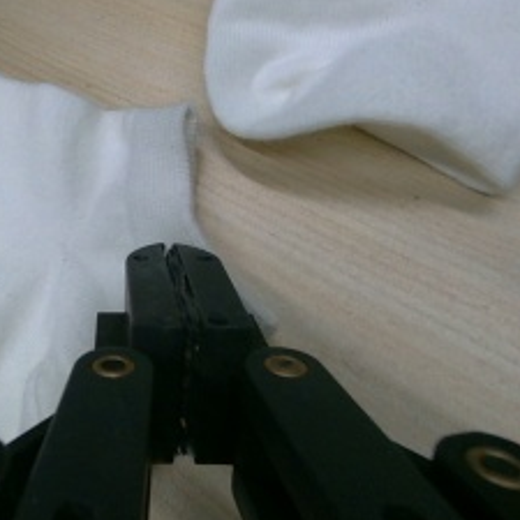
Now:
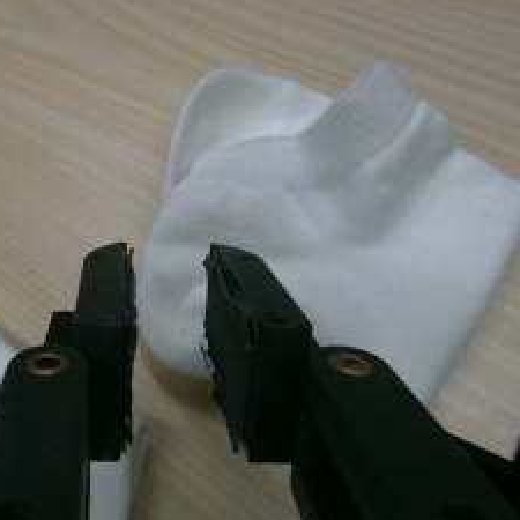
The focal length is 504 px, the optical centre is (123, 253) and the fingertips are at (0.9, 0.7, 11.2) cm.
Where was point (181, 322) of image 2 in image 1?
[253, 97]
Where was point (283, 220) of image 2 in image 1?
out of view
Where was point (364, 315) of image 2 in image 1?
[460, 56]
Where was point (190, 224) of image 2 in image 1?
out of view
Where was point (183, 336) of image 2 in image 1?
[255, 110]
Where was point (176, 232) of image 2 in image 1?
[241, 7]
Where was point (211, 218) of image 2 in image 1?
out of view
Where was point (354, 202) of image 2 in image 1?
out of view
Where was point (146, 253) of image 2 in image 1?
[210, 32]
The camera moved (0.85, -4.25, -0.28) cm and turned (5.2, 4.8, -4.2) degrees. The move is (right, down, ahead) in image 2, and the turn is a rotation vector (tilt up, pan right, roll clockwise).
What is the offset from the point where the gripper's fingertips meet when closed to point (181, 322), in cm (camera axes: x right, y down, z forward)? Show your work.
In image 1: (253, 97)
Lens distortion: small
Corrected for the turn = (253, 97) rotated by (-5.2, -4.8, 4.2) degrees = (215, 156)
Disparity in y = 156 - 322 = -166 px
Pixels from centre = 156 - 253 = -97 px
Depth = (focal length * move down - pixels from centre * move ahead) / disparity = (504 * (-4.25) - (-97) * (-0.28)) / (-166) = (-2142 - 27.16) / (-166) = -2169.16 / (-166) = 13.1 cm
Right of the camera = (x - centre x) * depth / focal length = (181 - 123) * 13.1 / 504 = 1.5 cm
Down from the camera = (y - centre y) * depth / focal length = (322 - 253) * 13.1 / 504 = 1.8 cm
From the fingertips = (right, down, depth) - fingertips = (1.5, 1.8, 13.1) - (0.9, 0.7, 11.2) = (0.6, 1.1, 1.9) cm
Between the fingers? maybe
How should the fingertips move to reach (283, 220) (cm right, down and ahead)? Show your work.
In image 1: out of view, so can't triangulate
Estimated depth: about 13.2 cm
Right of the camera = (x - centre x) * depth / focal length = (283 - 123) * 13.2 / 504 = 4.2 cm
Down from the camera = (y - centre y) * depth / focal length = (220 - 253) * 13.2 / 504 = -0.9 cm
From the fingertips = (right, down, depth) - fingertips = (4.2, -0.9, 13.2) - (0.9, 0.7, 11.2) = (3.3, -1.6, 2.0) cm
Between the fingers? no
